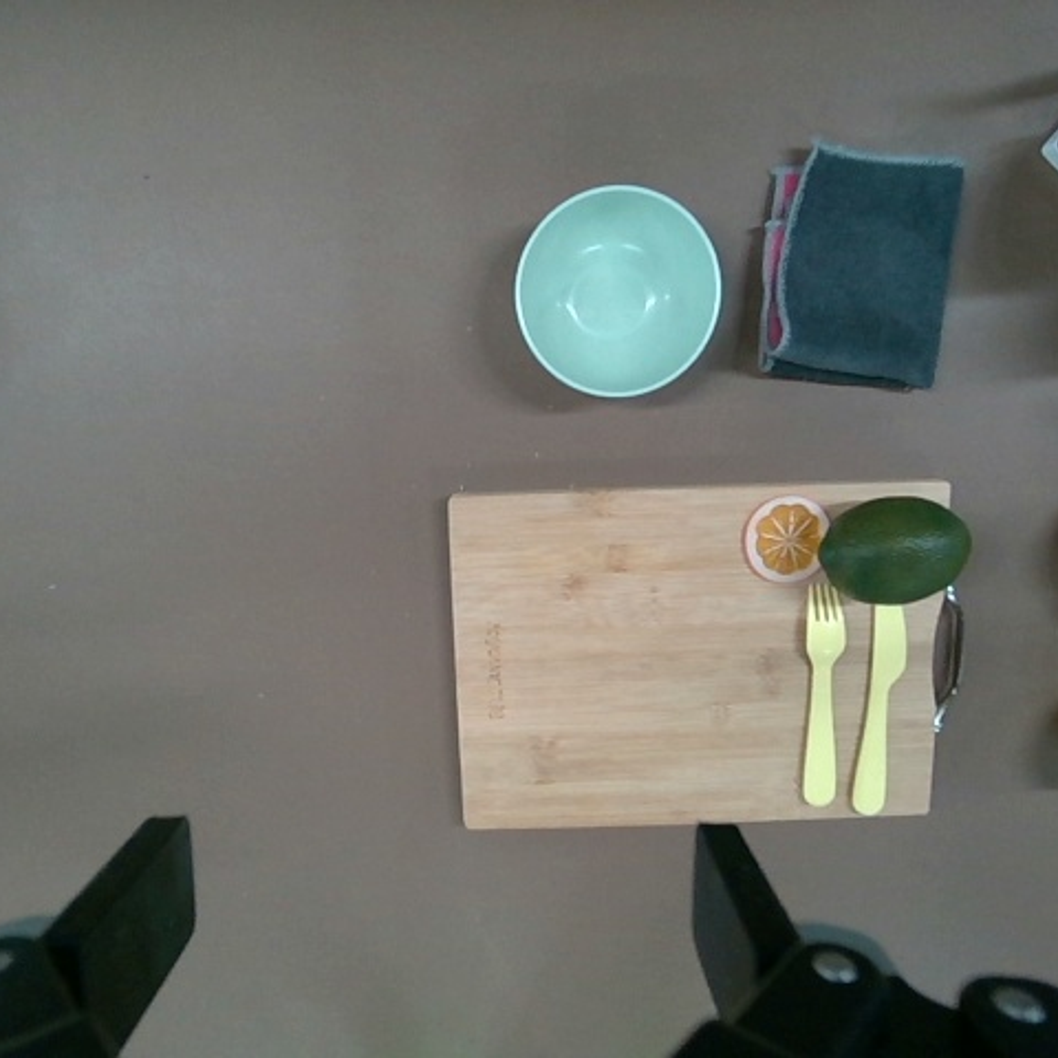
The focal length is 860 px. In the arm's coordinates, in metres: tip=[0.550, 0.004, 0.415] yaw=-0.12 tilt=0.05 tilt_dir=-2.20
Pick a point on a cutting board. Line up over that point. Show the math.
Cutting board: at (638, 664)
Going straight down, the gripper lands at: (499, 526)
Offset right in the image: about 0.092 m
Offset up in the image: about -0.097 m
Image right, in the arm's axes = (cos(yaw), sin(yaw)) = (cos(-0.12), sin(-0.12)) = (0.993, -0.120)
Image up, in the arm's axes = (-sin(yaw), cos(yaw)) = (0.120, 0.993)
Move = offset right * image right + offset up * image up = 0.092 * (0.993, -0.120) + (-0.097) * (0.120, 0.993) = (0.080, -0.107) m
Target = tip + move = (0.550, 0.004) + (0.080, -0.107) = (0.630, -0.103) m
Length of the move = sqrt(0.080^2 + (-0.107)^2) = 0.134 m
Already lined up (within 0.02 m)? 0.134 >= 0.02, so no
